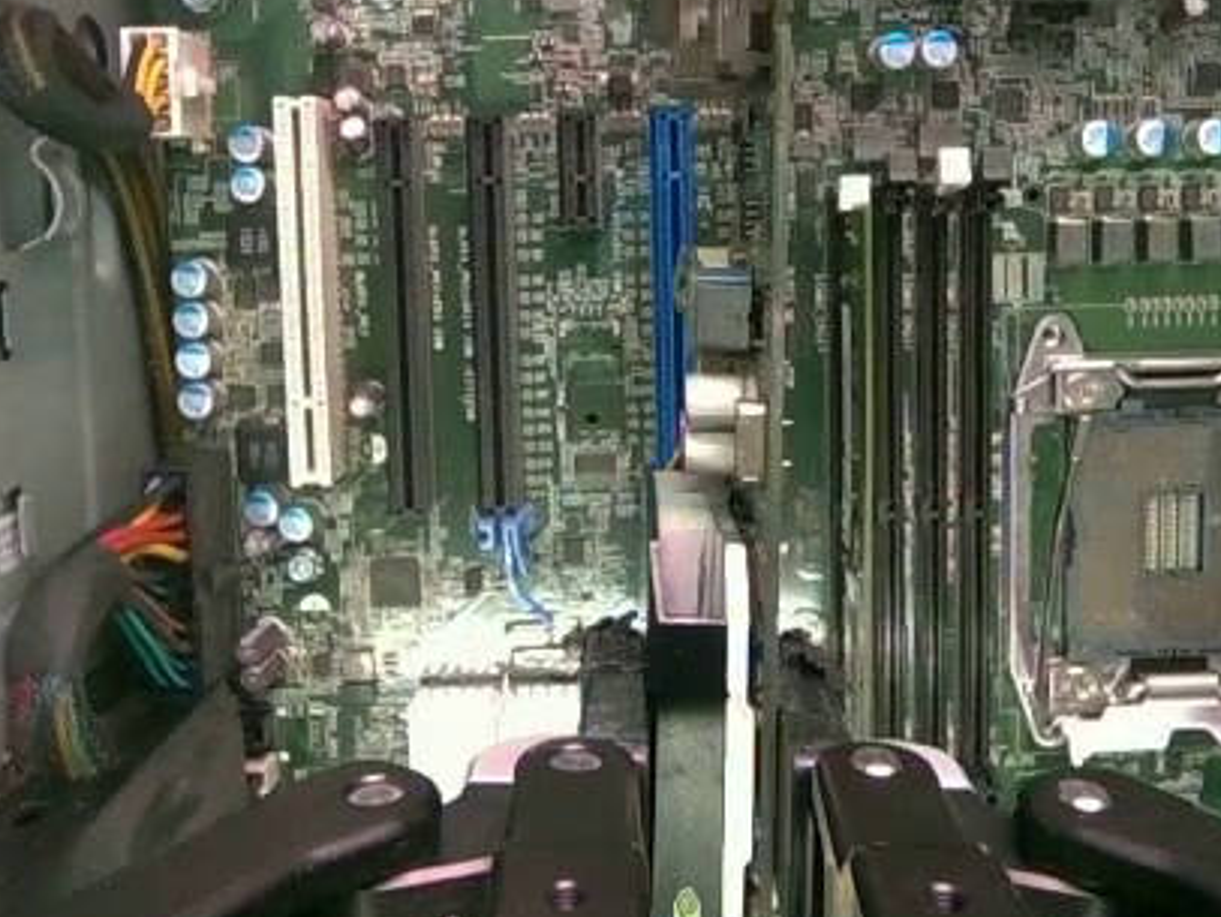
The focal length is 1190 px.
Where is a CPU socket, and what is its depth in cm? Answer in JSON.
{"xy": [1174, 536], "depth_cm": 27.7}
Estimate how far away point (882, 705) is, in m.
0.28
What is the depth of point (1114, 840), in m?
0.09
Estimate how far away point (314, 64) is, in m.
0.27
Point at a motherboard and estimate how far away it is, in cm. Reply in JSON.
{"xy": [1081, 205], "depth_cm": 27.1}
